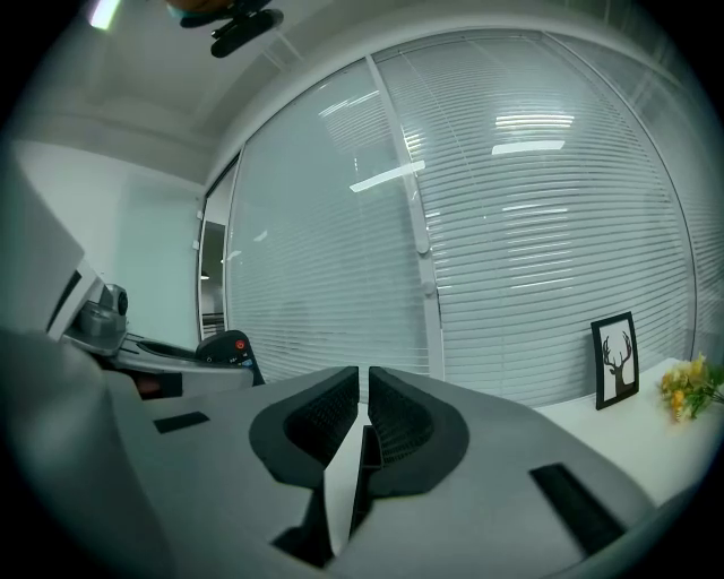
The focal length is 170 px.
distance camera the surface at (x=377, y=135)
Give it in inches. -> Close to 18.9 inches.
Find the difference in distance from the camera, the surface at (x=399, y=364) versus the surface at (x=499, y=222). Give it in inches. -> by 4.1 inches
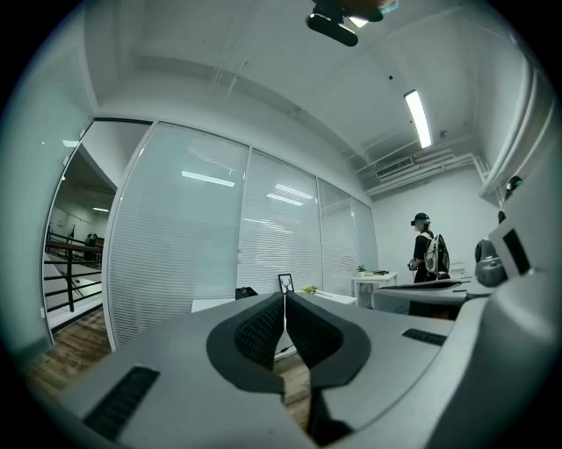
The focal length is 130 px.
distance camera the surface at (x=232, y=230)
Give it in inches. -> Close to 45.4 inches.
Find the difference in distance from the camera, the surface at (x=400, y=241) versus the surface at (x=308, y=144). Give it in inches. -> by 14.5 inches
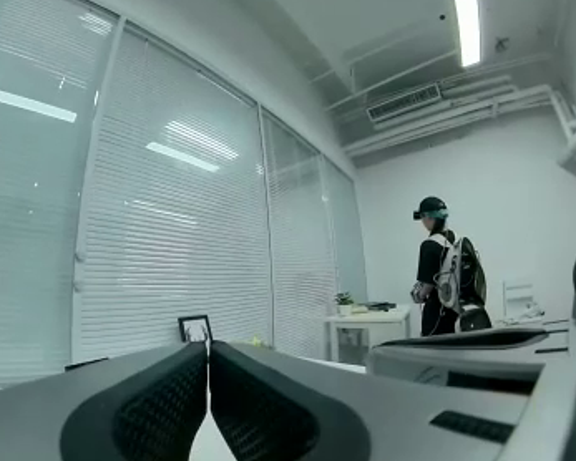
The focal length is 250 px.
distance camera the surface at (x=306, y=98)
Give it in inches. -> Close to 104.9 inches.
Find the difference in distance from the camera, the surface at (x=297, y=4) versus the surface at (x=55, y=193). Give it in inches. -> by 49.6 inches
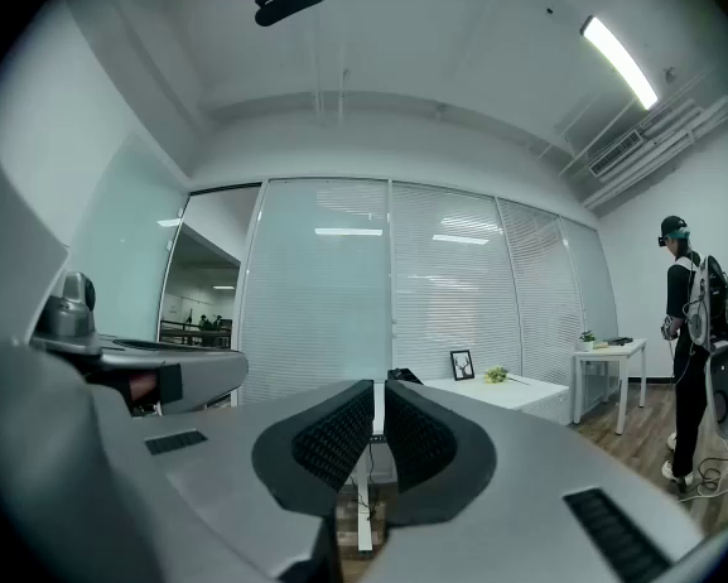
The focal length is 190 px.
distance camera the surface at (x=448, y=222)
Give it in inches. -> Close to 57.6 inches.
